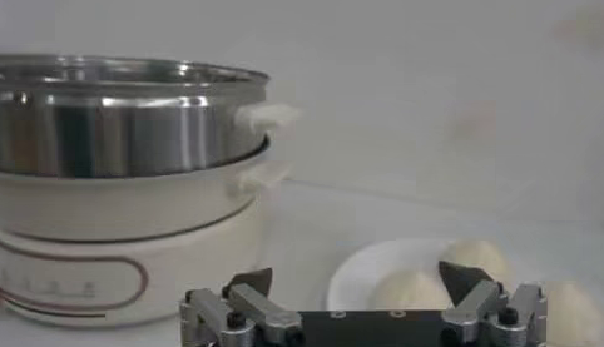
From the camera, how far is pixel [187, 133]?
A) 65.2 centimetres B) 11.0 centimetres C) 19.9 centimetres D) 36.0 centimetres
D)
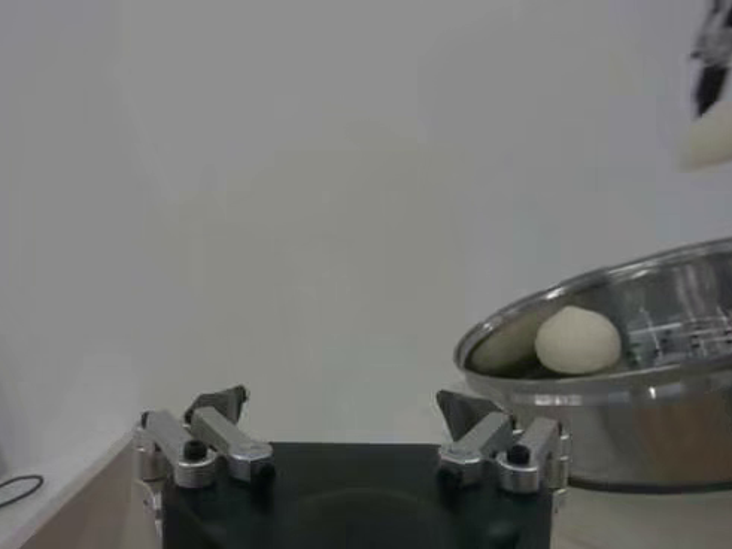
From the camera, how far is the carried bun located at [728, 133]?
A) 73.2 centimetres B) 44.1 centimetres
B)
